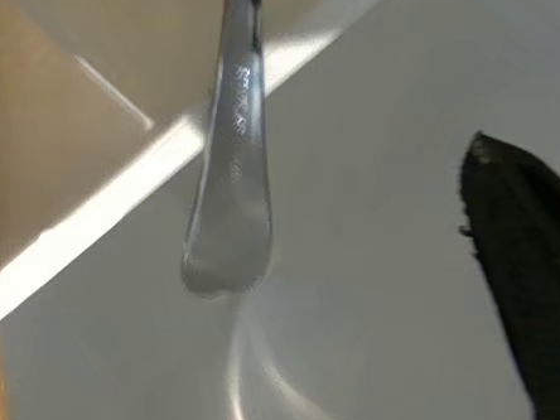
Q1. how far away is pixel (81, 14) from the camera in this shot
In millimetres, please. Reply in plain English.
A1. Pixel (81, 14) has a depth from the camera of 180 millimetres.

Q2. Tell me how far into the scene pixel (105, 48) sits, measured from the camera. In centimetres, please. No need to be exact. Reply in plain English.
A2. From the lens, pixel (105, 48) is about 18 centimetres away.

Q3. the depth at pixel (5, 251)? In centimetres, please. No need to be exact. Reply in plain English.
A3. In this image, the depth of pixel (5, 251) is roughly 18 centimetres.

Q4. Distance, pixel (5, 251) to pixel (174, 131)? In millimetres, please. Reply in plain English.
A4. A string stretched from pixel (5, 251) to pixel (174, 131) would measure 47 millimetres.

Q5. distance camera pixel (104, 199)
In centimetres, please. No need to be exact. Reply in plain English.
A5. Pixel (104, 199) appears at a camera distance of 17 centimetres.

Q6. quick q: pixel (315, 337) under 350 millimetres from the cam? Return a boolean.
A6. True

